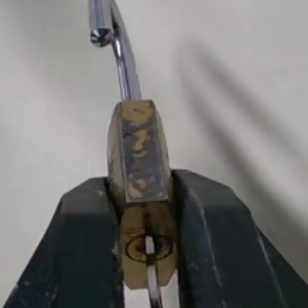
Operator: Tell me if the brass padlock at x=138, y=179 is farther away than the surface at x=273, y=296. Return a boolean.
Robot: True
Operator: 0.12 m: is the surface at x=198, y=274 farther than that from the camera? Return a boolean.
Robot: False
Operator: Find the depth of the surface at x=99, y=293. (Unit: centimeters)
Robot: Around 6.8 cm.
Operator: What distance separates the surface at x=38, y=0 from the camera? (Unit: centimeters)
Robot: Around 16.9 cm.
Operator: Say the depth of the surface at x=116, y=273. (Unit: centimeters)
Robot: Around 7.1 cm.
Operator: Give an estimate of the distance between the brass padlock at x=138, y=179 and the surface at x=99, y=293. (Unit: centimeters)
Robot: Around 2.5 cm.
